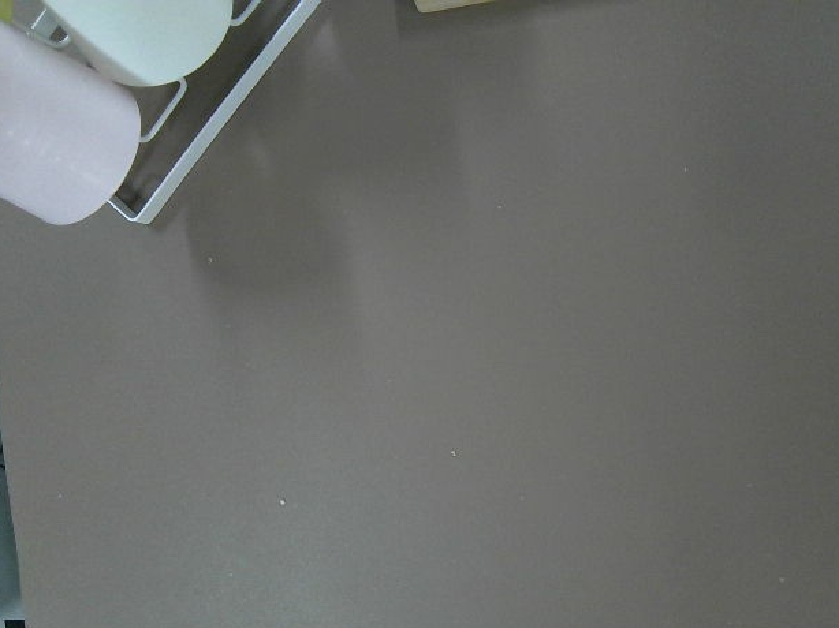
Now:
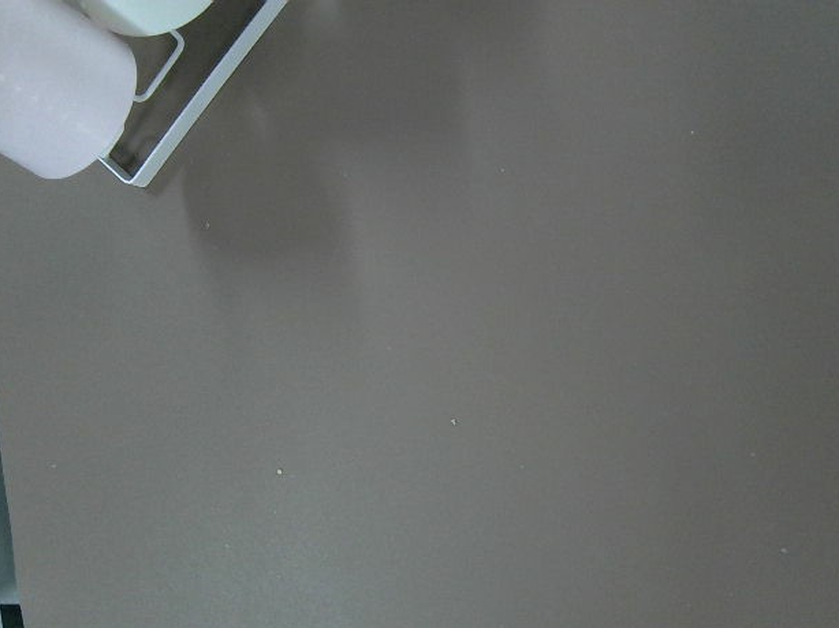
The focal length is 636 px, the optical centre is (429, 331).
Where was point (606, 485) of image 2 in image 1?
[602, 515]
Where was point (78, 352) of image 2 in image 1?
[85, 385]
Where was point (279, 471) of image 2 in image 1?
[281, 501]
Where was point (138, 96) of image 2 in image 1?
[143, 137]
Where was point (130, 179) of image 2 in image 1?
[134, 217]
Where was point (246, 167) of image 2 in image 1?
[248, 204]
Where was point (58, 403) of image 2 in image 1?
[65, 434]
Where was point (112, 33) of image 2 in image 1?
[118, 84]
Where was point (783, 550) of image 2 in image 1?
[777, 579]
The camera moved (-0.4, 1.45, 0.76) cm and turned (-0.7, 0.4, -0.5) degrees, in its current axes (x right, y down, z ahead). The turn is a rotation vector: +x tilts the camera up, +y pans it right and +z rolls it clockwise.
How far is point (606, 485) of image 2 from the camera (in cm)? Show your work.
Match in image 1: (602, 515)
Lens distortion: small
With the camera's turn undone = (602, 515) rotated by (0.7, -0.4, 0.5) degrees = (595, 508)
Shift in y = 508 - 485 = 23 px
Pixels from centre = 508 - 331 = 177 px
Depth = (focal length * move down - pixels from centre * move ahead) / shift = (636 * 1.45 - 177 * 0.76) / 23 = (922.2 - 134.52) / 23 = 787.68 / 23 = 34.2 cm
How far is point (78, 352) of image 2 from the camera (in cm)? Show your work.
Match in image 1: (85, 385)
Lens distortion: small
With the camera's turn undone = (85, 385) rotated by (0.7, -0.4, 0.5) degrees = (79, 374)
Shift in y = 374 - 352 = 22 px
Pixels from centre = 374 - 331 = 43 px
Depth = (focal length * move down - pixels from centre * move ahead) / shift = (636 * 1.45 - 43 * 0.76) / 22 = (922.2 - 32.68) / 22 = 889.52 / 22 = 40.4 cm
